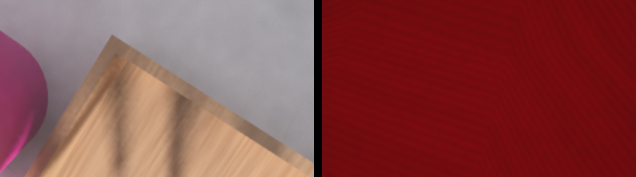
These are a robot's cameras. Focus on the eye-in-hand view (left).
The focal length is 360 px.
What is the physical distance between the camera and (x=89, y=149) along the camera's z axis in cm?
17.0

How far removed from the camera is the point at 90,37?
0.172m

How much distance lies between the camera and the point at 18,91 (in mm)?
122

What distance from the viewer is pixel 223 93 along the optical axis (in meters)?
0.169

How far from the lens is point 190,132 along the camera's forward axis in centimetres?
16.7
